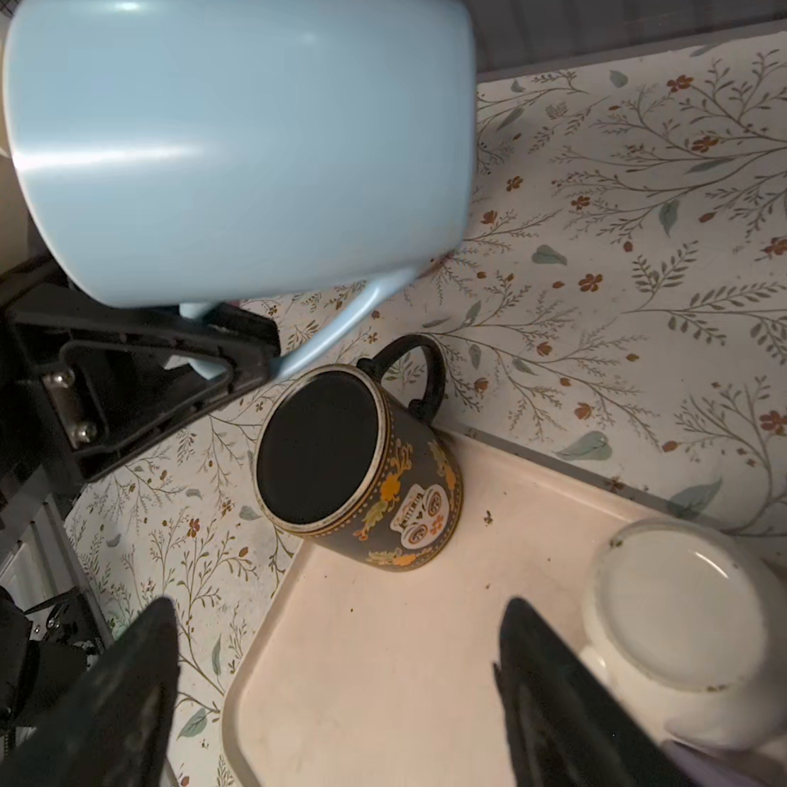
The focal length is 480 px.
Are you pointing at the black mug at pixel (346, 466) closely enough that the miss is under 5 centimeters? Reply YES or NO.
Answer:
NO.
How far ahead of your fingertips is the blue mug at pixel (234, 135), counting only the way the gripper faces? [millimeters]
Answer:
About 46 millimeters.
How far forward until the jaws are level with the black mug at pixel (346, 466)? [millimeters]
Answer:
About 155 millimeters.
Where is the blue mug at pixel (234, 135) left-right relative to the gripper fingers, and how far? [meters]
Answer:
0.020 meters left.
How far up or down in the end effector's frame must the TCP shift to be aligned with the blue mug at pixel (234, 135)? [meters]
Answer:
0.080 meters up.
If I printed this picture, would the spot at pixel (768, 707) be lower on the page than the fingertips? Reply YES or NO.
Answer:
YES.
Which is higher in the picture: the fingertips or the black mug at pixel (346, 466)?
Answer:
The black mug at pixel (346, 466).
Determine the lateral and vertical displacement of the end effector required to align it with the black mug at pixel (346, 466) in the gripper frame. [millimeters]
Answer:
7 millimeters right, 91 millimeters down.
